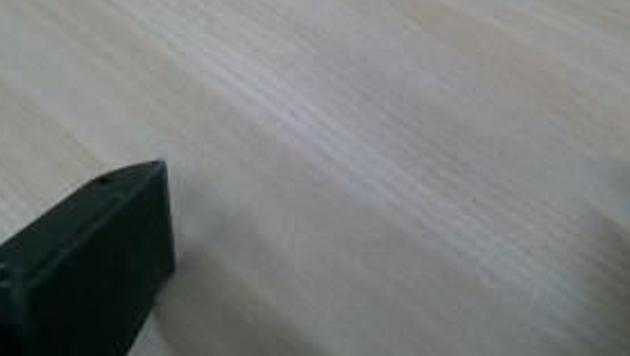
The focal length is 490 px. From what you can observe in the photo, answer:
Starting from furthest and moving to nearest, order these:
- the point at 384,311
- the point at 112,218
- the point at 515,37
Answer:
the point at 515,37
the point at 384,311
the point at 112,218

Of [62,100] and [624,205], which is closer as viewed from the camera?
[624,205]

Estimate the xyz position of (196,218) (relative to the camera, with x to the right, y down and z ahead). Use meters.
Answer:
(-0.024, 0.008, 0.106)

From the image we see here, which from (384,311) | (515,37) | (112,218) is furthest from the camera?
(515,37)

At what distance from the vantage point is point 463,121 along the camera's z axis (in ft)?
0.361

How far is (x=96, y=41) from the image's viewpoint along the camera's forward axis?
12.7 cm

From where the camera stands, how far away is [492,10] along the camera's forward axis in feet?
0.399

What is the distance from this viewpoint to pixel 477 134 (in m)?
0.108

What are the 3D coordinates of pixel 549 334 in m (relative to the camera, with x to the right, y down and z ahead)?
(0.044, 0.029, 0.091)

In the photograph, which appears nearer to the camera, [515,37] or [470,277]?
[470,277]

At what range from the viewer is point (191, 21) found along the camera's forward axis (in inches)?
5.01

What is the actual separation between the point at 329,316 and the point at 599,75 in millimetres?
84

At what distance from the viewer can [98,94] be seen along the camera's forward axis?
0.395ft

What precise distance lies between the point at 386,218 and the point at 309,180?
0.019m

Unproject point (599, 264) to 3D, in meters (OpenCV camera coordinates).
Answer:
(0.057, 0.017, 0.095)

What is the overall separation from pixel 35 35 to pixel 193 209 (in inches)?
2.62

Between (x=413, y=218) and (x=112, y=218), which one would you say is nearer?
(x=112, y=218)

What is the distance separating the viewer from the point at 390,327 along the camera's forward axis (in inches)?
3.71

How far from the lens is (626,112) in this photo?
4.23 inches

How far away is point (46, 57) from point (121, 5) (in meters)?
0.023

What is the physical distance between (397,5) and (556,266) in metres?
0.074

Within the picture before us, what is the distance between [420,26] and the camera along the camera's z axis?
121 millimetres
